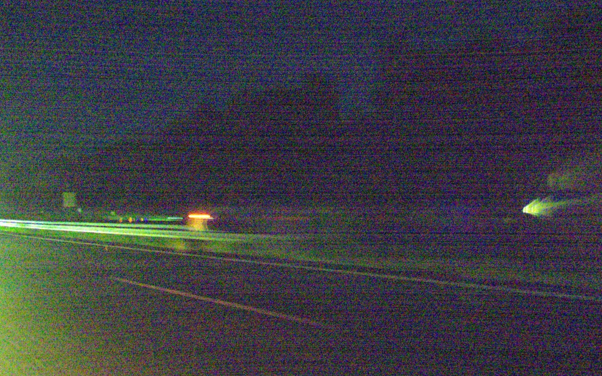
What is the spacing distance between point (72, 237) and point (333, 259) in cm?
2067

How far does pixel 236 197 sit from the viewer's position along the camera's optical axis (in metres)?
54.3

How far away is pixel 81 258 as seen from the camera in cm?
1513

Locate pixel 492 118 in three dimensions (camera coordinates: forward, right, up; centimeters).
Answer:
(3297, 1516, 538)

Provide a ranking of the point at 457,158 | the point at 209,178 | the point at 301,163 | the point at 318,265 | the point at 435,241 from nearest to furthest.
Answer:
1. the point at 435,241
2. the point at 318,265
3. the point at 457,158
4. the point at 301,163
5. the point at 209,178

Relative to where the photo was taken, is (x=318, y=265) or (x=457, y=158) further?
(x=457, y=158)

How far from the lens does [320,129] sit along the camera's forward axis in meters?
48.0

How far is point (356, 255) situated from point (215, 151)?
183 feet

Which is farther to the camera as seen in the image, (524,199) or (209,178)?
(209,178)

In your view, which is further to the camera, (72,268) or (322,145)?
(322,145)

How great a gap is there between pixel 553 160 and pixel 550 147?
0.96 m

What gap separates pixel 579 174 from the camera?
28737 mm

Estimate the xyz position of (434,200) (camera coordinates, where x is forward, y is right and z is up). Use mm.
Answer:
(35687, 11470, -1082)

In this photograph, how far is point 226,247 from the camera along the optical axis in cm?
1554

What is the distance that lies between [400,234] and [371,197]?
2813 centimetres

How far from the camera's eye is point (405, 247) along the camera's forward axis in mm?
10923

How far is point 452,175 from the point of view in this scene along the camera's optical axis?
110 ft

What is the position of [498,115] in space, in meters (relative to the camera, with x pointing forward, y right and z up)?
(32.92, 15.62, 5.53)

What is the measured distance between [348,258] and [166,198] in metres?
61.5

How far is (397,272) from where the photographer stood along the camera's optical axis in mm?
9937

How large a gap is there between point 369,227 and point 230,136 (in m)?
43.5

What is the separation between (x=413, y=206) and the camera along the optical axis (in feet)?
120

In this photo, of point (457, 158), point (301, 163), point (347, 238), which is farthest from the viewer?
point (301, 163)
